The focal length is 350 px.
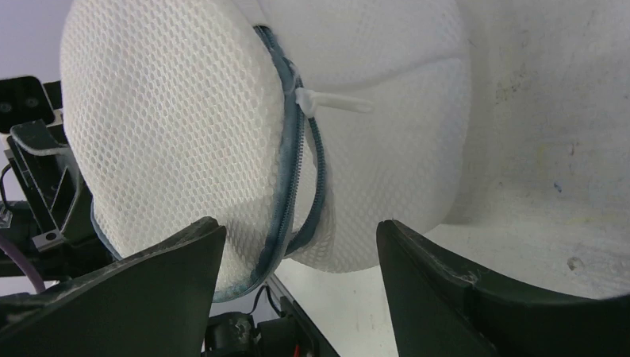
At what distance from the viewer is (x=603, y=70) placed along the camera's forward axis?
0.415 ft

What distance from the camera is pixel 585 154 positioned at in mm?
134

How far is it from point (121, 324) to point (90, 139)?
0.101 m

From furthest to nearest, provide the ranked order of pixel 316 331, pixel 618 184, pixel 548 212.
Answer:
pixel 316 331 > pixel 548 212 > pixel 618 184

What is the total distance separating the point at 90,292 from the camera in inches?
2.50

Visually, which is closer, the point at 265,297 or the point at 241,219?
the point at 241,219

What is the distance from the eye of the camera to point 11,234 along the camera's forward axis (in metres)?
0.282

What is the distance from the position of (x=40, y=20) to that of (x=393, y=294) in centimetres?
88.8

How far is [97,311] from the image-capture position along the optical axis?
60 mm

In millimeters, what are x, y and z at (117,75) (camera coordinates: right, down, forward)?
(-78, -41, 133)

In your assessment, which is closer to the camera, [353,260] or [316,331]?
[353,260]

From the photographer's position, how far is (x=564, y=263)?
144 mm

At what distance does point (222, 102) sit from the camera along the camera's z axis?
12.6 centimetres

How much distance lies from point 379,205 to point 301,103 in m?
0.060

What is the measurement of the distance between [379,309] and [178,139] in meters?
0.238

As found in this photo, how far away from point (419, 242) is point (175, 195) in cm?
9.8

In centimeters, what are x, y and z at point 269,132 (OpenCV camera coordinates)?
(-1.6, -1.6, 12.2)

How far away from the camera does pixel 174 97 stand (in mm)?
131

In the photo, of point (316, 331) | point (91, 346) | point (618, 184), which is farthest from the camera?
point (316, 331)

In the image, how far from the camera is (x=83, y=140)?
14.0 centimetres

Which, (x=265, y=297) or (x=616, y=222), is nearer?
(x=616, y=222)

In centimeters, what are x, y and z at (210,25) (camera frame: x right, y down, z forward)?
(-3.6, -5.3, 11.9)

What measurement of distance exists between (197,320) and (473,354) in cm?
8.6
